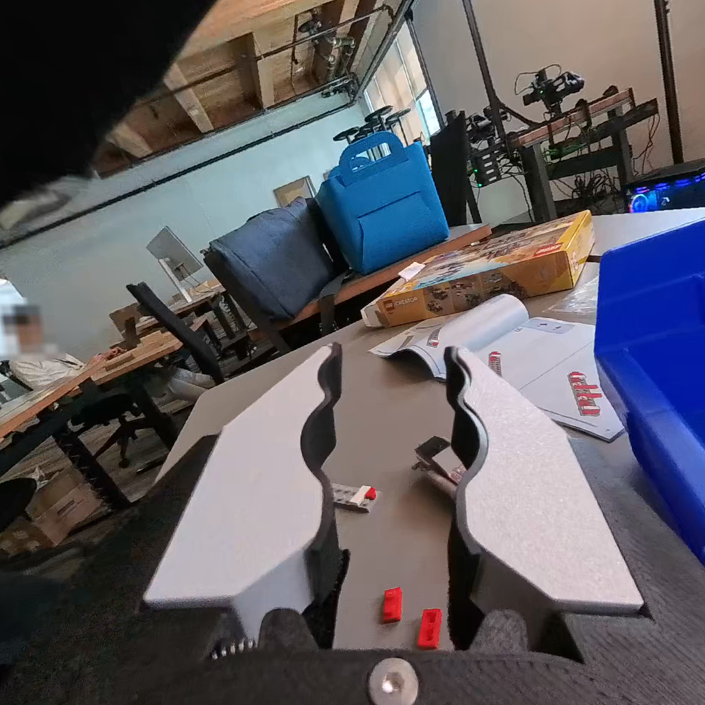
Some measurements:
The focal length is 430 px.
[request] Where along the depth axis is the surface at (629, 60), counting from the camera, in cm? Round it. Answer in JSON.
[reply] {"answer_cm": 278}
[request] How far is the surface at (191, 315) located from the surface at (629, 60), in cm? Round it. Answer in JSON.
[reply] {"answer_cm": 395}
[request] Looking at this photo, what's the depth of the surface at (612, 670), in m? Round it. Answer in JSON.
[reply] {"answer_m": 0.05}
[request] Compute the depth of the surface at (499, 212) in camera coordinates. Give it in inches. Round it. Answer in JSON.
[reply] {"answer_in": 161}
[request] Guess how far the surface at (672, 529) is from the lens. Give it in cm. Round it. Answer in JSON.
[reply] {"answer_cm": 17}
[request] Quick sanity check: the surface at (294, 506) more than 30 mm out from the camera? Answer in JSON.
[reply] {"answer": true}
